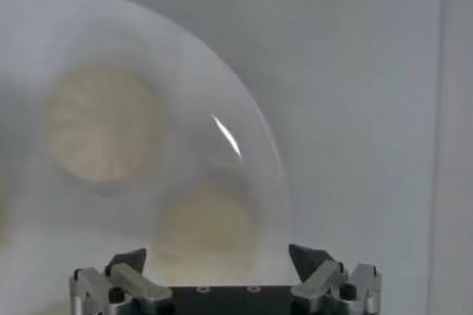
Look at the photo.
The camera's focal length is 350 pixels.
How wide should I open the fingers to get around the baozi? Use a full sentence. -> The real-world width of the baozi is close to 3.2 in.
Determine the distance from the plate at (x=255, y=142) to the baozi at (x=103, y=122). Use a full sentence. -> A string stretched from the plate to the baozi would measure 4.5 in.
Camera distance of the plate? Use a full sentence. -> The camera is separated from the plate by 10.9 in.
